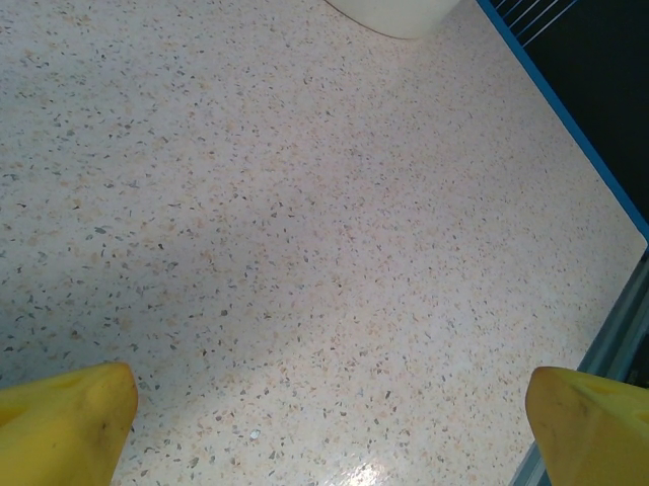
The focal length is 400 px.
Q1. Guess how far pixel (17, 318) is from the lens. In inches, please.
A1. 6.5 inches

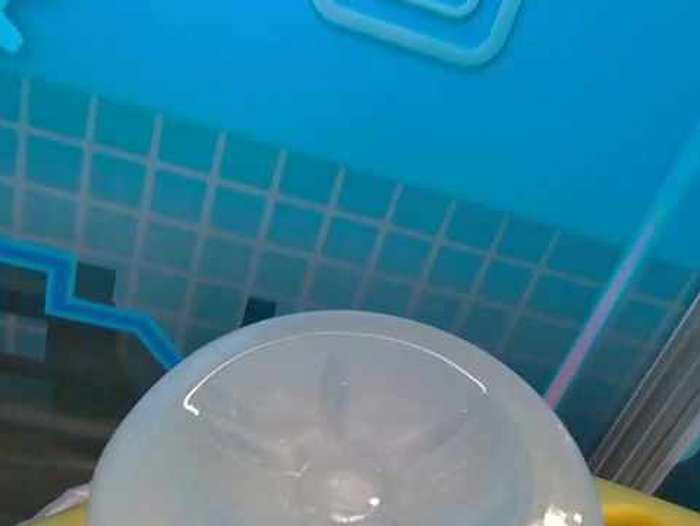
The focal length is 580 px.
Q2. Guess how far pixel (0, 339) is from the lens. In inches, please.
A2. 15.5 inches

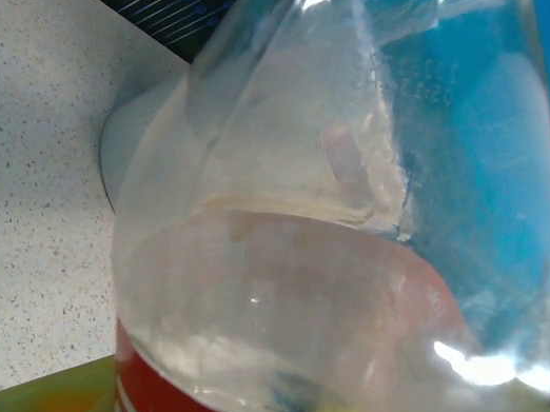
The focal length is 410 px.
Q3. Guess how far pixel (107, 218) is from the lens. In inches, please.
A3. 17.3 inches

